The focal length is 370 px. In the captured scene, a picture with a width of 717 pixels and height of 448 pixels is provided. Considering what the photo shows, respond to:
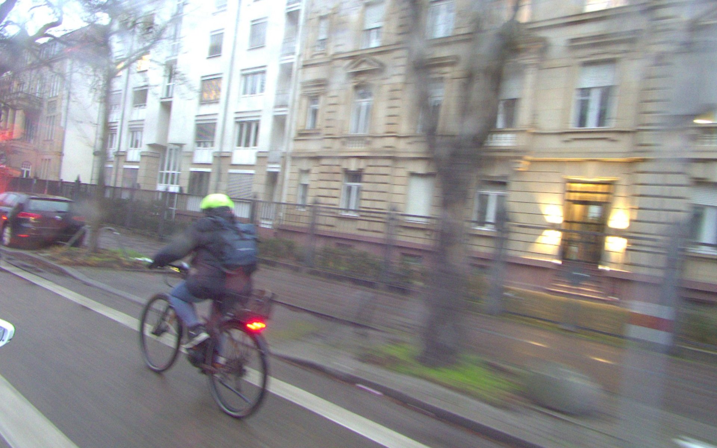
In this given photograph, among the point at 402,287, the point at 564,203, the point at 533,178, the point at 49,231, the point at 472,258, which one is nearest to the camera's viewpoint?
the point at 472,258

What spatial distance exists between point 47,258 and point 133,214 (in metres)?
8.05

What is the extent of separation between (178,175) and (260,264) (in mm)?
28058

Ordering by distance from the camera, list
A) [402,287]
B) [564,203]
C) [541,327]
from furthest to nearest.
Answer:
[564,203]
[402,287]
[541,327]

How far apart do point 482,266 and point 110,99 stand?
12.6m

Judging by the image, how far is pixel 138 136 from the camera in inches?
1229

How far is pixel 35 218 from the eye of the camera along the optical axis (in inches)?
382

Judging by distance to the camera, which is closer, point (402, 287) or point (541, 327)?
point (541, 327)

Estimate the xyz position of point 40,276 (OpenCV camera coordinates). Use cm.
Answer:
(-618, 78, 714)

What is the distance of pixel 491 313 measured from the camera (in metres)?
7.96

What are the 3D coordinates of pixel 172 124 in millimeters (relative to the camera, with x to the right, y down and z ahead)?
(-12379, -6935, 24350)

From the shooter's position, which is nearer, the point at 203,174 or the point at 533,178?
the point at 533,178

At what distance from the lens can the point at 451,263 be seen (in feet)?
13.9

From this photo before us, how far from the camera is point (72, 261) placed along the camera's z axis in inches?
321

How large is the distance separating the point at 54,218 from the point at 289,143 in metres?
11.1

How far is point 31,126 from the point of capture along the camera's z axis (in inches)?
1505

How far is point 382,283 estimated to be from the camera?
934 centimetres

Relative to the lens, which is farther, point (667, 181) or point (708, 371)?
point (667, 181)

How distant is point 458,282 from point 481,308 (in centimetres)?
423

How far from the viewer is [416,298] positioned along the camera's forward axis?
8809 mm

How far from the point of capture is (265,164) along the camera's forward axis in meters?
20.2

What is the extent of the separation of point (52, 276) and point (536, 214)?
540 inches

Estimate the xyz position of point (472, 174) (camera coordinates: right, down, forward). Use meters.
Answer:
(1.31, -0.67, 4.30)
